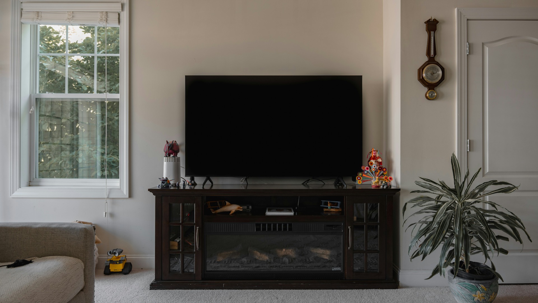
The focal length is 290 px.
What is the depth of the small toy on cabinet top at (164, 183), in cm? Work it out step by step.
Endpoints: (158, 185), (171, 185)
Physical size ≈ 10.5 cm
Size in pixels = 171 − 158 = 13 px
Distance from the camera = focal length × physical size ÷ size in pixels = 290 × 10.5 ÷ 13 = 234.2 cm
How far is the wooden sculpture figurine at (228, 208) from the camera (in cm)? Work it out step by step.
Endpoints: (211, 208), (240, 210)
Physical size ≈ 22.0 cm
Size in pixels = √((240 − 211)² + (210 − 208)²) = 29 px
Distance from the camera = focal length × physical size ÷ size in pixels = 290 × 22.0 ÷ 29 = 220.0 cm
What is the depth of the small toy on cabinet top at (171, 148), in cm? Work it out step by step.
Endpoints: (173, 140), (173, 156)
Physical size ≈ 13.2 cm
Size in pixels = 156 − 140 = 16 px
Distance from the camera = focal length × physical size ÷ size in pixels = 290 × 13.2 ÷ 16 = 239.2 cm
